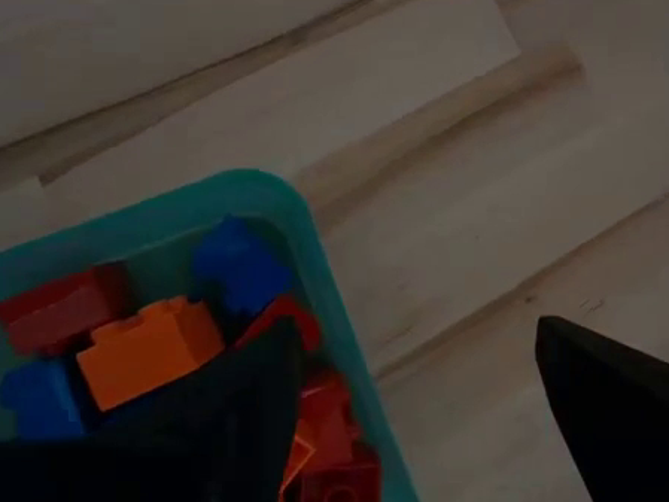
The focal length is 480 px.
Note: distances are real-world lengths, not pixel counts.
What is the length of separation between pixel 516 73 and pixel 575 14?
4.2 cm

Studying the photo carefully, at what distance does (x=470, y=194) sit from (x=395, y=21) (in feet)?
0.27

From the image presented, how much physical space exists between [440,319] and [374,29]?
0.13 metres

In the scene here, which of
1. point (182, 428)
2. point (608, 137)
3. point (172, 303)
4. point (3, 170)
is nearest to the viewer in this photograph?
point (182, 428)

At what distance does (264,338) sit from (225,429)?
2.4 cm

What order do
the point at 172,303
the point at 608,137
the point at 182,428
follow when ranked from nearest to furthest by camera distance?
1. the point at 182,428
2. the point at 172,303
3. the point at 608,137

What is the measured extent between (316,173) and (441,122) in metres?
0.06

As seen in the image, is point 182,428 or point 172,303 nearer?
point 182,428

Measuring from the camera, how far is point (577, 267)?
22.2cm

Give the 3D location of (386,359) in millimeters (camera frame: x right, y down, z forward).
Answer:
(24, 49, 215)

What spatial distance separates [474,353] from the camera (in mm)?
219

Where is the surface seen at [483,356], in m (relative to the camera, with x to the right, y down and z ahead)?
(0.070, 0.050, 0.220)

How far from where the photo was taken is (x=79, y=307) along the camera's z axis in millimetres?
168

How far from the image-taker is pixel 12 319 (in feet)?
0.55

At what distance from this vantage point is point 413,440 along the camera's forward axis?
21.8 centimetres

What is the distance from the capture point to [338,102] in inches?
8.17

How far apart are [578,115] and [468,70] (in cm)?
5.8

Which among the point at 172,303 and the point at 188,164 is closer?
the point at 172,303

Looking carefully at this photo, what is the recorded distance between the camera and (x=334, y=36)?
0.675ft

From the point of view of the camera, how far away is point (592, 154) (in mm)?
220

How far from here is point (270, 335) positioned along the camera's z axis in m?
0.09

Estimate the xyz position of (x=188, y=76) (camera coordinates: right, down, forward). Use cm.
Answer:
(-5.8, -7.0, 20.1)

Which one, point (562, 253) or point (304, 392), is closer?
point (304, 392)
